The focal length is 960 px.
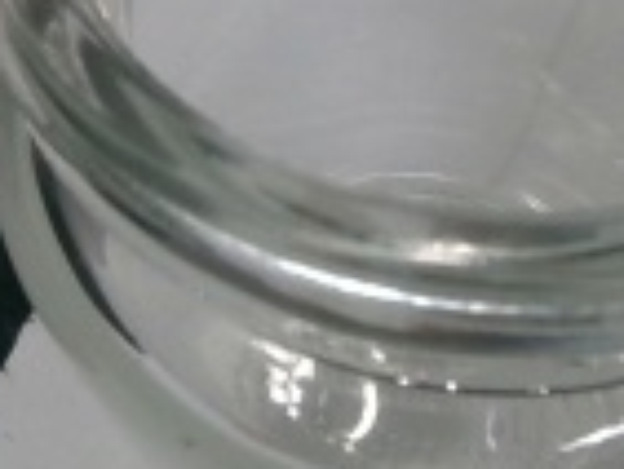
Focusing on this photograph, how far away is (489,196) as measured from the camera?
201mm

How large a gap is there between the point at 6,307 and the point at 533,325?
4.9 centimetres

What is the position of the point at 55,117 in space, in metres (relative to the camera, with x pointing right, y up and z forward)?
(-0.021, 0.010, 0.082)

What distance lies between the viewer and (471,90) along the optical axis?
208mm

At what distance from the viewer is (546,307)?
0.226 feet

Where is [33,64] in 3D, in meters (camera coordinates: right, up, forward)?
(-0.024, 0.015, 0.084)

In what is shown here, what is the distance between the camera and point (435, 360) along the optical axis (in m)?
0.070

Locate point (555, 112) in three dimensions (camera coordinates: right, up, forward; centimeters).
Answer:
(5.3, 2.7, 20.4)

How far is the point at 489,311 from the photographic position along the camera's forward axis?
69 mm

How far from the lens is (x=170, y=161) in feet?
0.252

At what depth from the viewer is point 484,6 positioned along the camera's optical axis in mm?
217

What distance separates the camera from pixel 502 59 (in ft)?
0.689

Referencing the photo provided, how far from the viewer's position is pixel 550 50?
0.210 m
